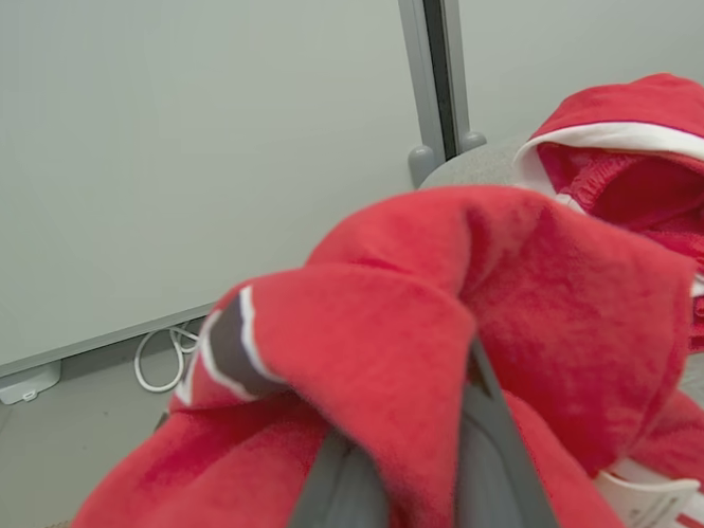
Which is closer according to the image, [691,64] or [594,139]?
[594,139]

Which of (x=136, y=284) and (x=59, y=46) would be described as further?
(x=136, y=284)

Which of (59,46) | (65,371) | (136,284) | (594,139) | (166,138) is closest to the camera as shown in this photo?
(594,139)

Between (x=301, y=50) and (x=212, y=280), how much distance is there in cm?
36.7

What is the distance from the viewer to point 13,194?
716 mm

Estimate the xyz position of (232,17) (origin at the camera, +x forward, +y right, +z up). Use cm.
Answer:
(63.8, -13.7, 28.6)

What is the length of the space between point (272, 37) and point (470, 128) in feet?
0.978

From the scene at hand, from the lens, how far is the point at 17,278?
2.564ft

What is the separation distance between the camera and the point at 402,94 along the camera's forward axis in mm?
715

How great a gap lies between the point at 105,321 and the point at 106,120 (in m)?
0.319

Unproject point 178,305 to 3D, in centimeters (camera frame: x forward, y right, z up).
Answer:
(84.7, -26.8, -6.6)

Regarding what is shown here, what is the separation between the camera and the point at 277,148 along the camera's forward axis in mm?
733

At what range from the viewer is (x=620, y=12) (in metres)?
0.680

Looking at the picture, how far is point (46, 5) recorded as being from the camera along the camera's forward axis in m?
0.608

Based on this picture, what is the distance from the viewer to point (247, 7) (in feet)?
2.078

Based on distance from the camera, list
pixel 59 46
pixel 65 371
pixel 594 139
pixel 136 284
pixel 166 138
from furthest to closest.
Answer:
pixel 65 371 > pixel 136 284 > pixel 166 138 > pixel 59 46 > pixel 594 139

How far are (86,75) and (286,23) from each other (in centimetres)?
23.9

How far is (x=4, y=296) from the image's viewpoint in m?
0.793

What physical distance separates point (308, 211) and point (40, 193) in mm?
339

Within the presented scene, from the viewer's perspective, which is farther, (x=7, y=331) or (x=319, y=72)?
(x=7, y=331)

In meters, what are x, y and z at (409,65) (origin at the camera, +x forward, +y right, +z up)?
(0.694, 0.076, 0.263)

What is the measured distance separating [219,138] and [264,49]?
0.421 feet

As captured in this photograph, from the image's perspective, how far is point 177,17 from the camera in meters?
0.630
